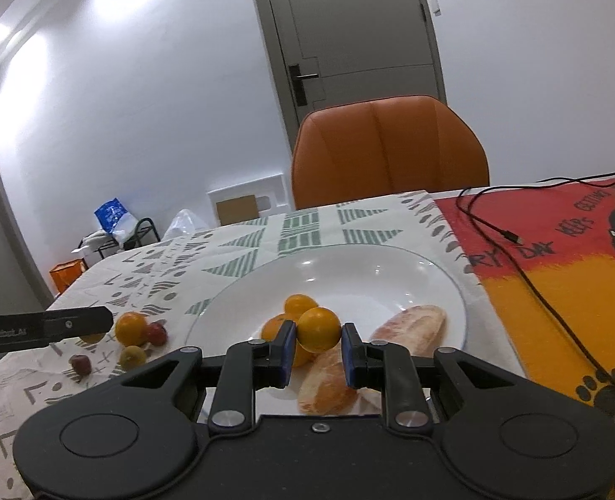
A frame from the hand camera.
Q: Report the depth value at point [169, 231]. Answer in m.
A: 1.71
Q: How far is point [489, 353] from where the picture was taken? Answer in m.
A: 0.18
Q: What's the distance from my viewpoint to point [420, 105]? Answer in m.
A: 0.71
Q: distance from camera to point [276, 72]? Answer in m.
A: 1.48
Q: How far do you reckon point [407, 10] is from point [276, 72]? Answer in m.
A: 0.81
